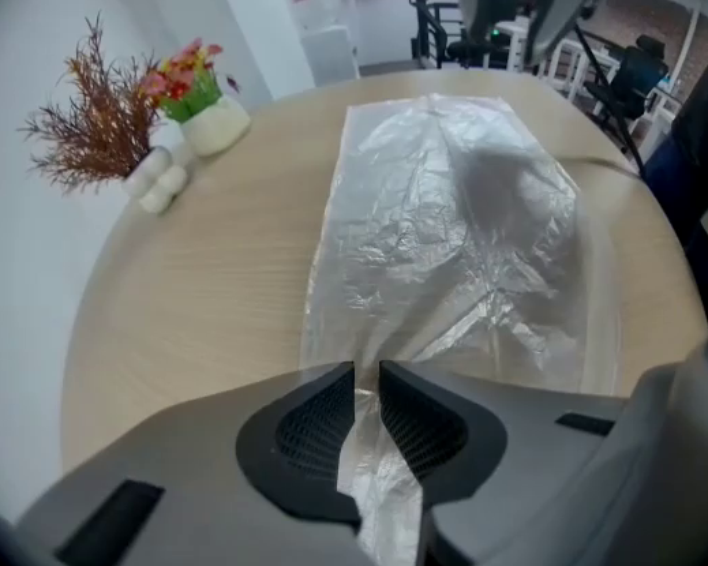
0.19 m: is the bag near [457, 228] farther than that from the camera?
no

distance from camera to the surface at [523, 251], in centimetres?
approximately 11.1 cm

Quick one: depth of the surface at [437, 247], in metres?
approximately 0.127 m

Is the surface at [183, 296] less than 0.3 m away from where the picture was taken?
yes

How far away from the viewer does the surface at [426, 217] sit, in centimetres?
approximately 13.8 cm

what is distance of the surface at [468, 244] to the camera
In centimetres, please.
approximately 12.2 cm

